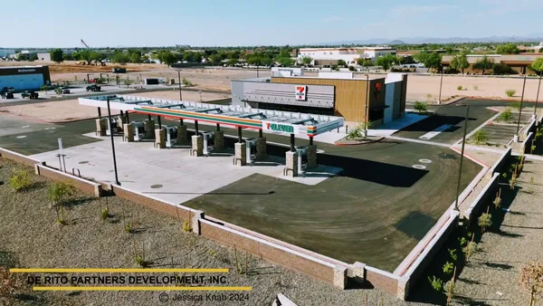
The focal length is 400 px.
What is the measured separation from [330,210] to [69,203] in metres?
18.0

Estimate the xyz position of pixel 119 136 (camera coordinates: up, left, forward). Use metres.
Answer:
(2.00, 18.25, 47.78)

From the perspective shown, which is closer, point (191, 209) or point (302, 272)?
point (302, 272)

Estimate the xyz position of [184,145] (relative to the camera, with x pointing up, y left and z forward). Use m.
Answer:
(0.83, 9.37, 42.81)

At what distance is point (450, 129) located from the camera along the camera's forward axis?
166ft

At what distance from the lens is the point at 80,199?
28.2 meters

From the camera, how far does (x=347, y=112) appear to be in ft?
172

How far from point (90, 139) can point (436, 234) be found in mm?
39021

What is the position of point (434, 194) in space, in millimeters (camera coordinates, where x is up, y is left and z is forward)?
(-2929, -11618, 28391)

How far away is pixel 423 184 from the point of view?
99.9 feet

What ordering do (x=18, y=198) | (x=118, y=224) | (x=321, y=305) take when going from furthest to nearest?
(x=18, y=198) > (x=118, y=224) > (x=321, y=305)

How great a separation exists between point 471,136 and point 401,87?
13814mm

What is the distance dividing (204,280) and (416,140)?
109ft

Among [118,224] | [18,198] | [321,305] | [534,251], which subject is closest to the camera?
[321,305]

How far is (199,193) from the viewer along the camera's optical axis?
28.8 metres

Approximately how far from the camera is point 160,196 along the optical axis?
28234mm

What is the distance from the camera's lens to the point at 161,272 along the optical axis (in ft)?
64.7

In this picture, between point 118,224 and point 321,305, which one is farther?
point 118,224

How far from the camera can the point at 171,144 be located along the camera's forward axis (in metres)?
42.2

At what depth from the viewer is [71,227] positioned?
24703mm

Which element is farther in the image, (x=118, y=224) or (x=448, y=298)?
(x=118, y=224)

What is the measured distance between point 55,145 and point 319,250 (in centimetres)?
3513

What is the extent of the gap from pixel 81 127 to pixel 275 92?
26.6 m
